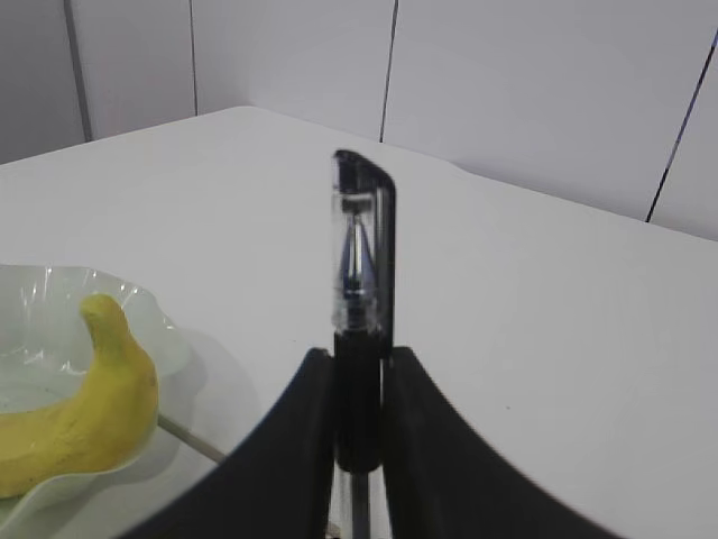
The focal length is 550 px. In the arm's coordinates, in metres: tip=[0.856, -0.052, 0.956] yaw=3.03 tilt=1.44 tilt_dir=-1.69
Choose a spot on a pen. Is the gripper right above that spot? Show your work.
Pen: at (360, 336)
Spot straight below the gripper: (355, 363)
Gap right in the picture ≈ -0.001 m
Gap up in the picture ≈ -0.004 m
Picture right, in the arm's axes = (cos(yaw), sin(yaw)) = (cos(3.03), sin(3.03)) = (-0.994, 0.111)
Picture up, in the arm's axes = (-sin(yaw), cos(yaw)) = (-0.111, -0.994)
Move = gap right · picture right + gap up · picture up = -0.001 · (-0.994, 0.111) + (-0.004) · (-0.111, -0.994) = (0.001, 0.004) m
New position = tip + move = (0.856, -0.052) + (0.001, 0.004) = (0.857, -0.048) m
Distance to move = √(0.001² + 0.004²) = 0.004 m
Lined up (within 0.02 m)? 0.004 < 0.02, so yes
